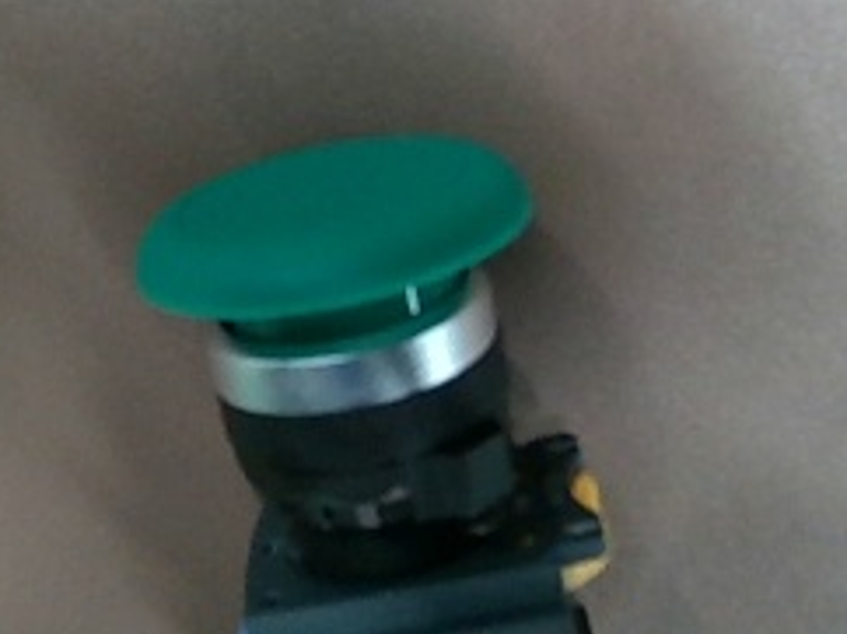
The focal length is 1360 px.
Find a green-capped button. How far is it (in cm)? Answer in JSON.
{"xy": [341, 243], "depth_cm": 13.1}
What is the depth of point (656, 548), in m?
0.16
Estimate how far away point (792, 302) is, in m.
0.15
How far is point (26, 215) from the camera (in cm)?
15.3
